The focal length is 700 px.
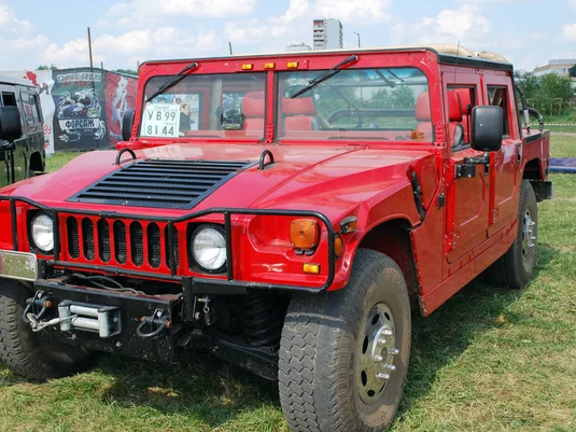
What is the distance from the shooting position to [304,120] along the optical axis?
460cm

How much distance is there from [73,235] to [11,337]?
0.90 metres

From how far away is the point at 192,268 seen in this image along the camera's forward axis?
3.20 meters

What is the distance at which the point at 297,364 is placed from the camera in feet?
10.2

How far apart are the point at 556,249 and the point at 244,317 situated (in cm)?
525

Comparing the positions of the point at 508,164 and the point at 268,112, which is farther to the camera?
the point at 508,164

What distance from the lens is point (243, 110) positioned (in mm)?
4800

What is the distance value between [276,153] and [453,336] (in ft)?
6.31

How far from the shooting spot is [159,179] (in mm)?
3704

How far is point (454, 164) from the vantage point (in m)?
4.37

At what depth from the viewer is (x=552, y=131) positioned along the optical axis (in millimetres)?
29818

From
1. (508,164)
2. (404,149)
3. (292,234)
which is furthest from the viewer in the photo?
(508,164)

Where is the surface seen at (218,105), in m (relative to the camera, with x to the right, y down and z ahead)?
(-0.49, -0.78, 4.90)

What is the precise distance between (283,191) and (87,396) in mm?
1783

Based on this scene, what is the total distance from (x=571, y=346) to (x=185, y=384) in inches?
104

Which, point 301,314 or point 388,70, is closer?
point 301,314

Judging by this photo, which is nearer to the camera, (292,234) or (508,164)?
(292,234)

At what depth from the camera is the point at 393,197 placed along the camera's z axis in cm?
351

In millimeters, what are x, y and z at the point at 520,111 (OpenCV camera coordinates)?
(2181, -980, 6567)

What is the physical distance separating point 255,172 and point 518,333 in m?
2.55

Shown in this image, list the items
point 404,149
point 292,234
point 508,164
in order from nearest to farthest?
point 292,234, point 404,149, point 508,164

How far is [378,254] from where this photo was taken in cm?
348

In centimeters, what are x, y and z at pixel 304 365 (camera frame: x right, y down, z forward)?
(7, 67, 311)
